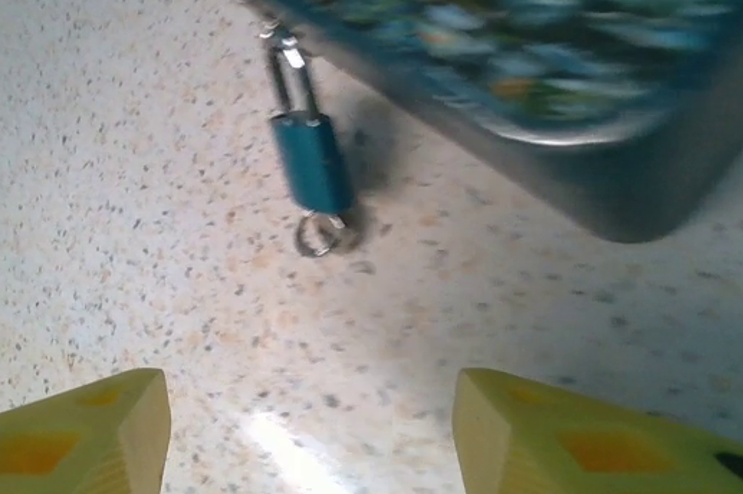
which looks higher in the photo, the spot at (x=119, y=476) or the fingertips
The fingertips.
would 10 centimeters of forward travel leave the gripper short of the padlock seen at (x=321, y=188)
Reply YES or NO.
NO.
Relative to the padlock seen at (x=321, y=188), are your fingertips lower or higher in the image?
Lower.
